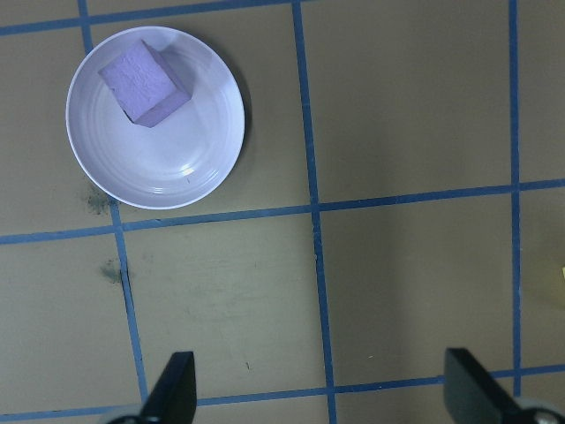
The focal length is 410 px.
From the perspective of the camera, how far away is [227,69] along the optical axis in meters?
0.449

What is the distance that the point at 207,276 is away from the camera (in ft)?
1.661

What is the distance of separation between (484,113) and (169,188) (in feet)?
1.248

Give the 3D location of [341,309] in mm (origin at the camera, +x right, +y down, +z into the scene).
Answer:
(67, 125, 512)

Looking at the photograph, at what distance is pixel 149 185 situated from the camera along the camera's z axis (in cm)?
48.3

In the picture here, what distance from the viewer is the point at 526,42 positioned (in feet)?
1.526

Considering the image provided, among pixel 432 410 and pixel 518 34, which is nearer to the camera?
pixel 518 34

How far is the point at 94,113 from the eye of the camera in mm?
468

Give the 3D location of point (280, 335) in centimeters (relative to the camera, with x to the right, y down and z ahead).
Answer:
(-0.9, 15.9, 51.6)

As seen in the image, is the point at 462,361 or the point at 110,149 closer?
the point at 462,361

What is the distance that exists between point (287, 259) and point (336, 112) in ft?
0.609

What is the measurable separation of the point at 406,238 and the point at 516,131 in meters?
0.178

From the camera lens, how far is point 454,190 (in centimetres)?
49.0

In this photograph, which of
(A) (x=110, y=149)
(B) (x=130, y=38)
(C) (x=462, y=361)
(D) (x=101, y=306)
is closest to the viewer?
(C) (x=462, y=361)

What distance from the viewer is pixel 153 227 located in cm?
49.8

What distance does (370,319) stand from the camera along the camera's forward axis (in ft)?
1.684

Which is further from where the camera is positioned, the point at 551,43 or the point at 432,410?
the point at 432,410

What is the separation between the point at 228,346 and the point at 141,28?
386 mm

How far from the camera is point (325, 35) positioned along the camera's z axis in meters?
0.465

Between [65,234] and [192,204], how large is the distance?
0.527ft

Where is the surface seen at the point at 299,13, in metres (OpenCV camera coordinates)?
(0.014, -0.222, 0.462)

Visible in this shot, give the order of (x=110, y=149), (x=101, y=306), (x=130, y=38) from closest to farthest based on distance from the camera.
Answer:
(x=130, y=38) → (x=110, y=149) → (x=101, y=306)

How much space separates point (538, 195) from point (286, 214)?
11.95 inches
